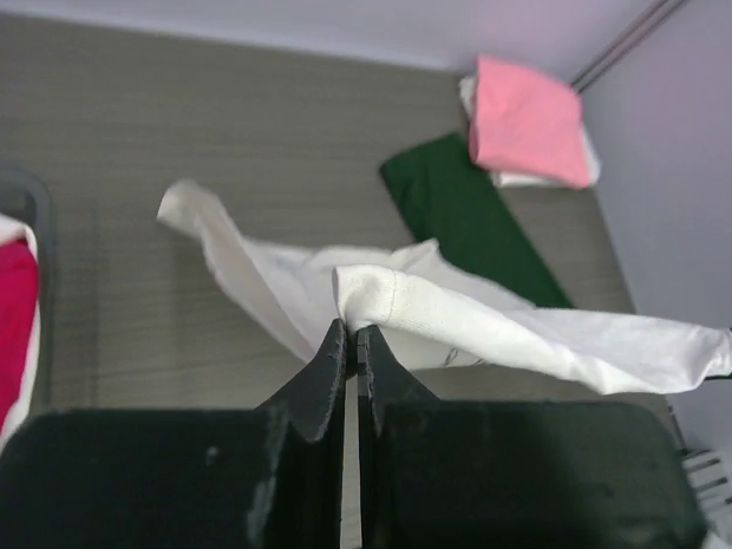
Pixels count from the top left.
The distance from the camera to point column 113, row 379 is 492 millimetres.
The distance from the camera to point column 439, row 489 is 31 millimetres.
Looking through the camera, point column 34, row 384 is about 465 millimetres away.
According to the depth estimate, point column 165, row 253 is 555 millimetres from the camera.
